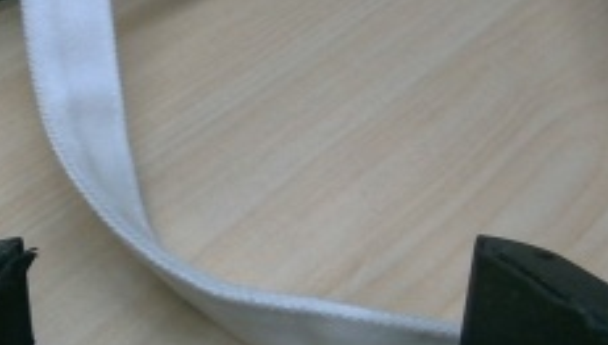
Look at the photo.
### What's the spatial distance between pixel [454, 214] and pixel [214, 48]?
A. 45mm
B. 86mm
B. 86mm

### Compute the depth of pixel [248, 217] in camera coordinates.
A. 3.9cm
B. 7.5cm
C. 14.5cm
C. 14.5cm

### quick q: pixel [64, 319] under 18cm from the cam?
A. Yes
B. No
A. Yes

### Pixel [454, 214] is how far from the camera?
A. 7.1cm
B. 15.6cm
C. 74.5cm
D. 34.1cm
B. 15.6cm

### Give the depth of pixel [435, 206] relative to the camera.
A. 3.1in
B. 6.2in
B. 6.2in

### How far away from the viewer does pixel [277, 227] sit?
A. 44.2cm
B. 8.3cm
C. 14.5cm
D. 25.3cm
C. 14.5cm

